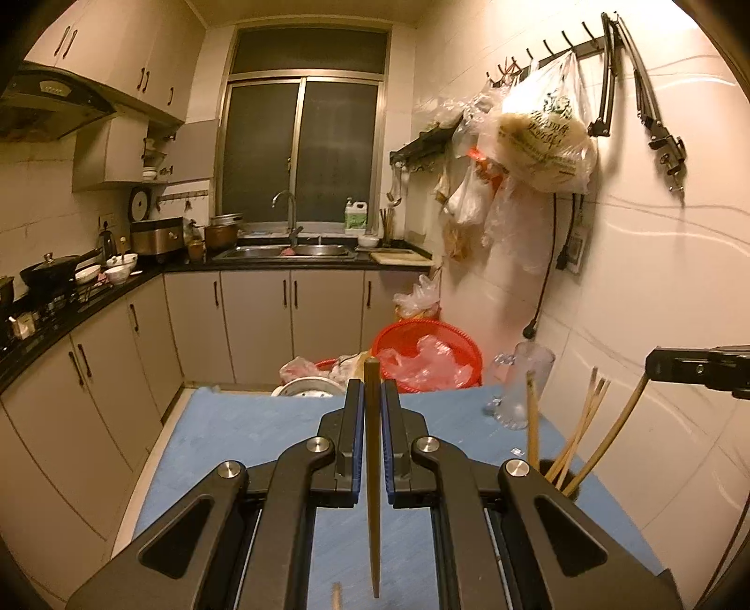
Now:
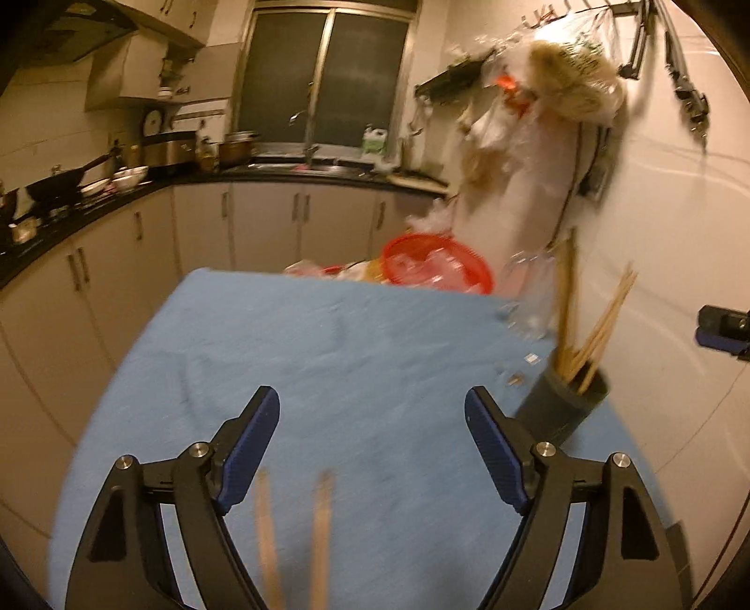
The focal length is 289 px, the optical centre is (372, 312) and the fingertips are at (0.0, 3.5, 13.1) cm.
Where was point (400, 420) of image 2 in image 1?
[399, 533]
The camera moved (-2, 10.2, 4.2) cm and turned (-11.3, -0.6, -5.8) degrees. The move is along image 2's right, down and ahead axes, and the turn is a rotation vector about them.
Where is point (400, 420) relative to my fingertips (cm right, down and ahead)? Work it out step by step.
Same point in image 1: (399, 533)
Lens distortion: too large to triangulate
Estimated depth ≈ 28.0 cm
Right of the camera ≈ 2.8 cm
Down from the camera ≈ 11.0 cm
From the fingertips = (right, down, depth) - fingertips = (2.8, 11.0, 28.0) - (0.0, 3.5, 13.1) = (2.8, 7.5, 14.9) cm
Between the fingers? no
